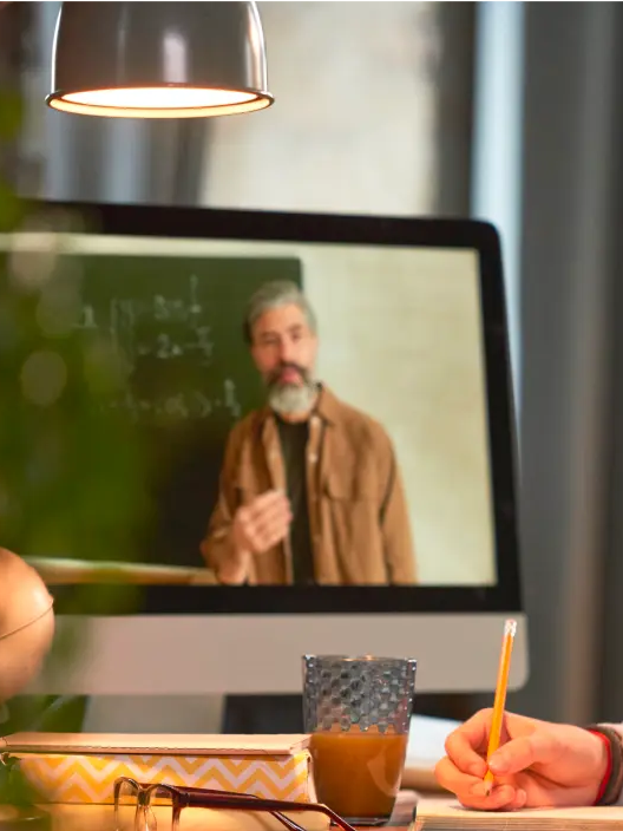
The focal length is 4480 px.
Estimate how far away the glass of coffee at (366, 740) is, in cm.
308.8
